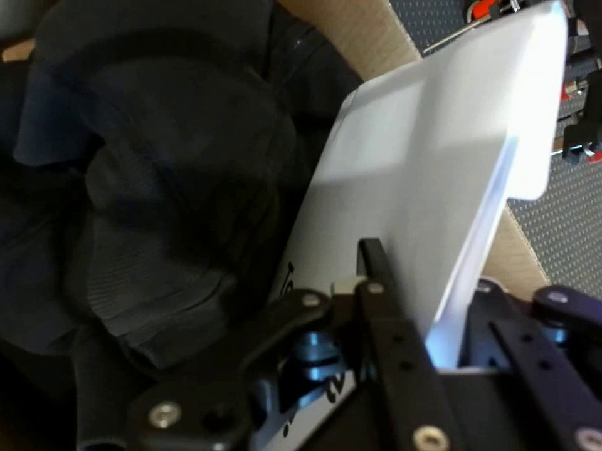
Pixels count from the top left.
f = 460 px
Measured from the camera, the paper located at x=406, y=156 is 163 millimetres away.
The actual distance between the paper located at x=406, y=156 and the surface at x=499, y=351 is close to 85 millimetres.
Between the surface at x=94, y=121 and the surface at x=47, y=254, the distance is 85 millimetres.
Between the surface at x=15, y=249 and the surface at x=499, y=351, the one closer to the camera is the surface at x=499, y=351.
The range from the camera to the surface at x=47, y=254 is 251 millimetres.
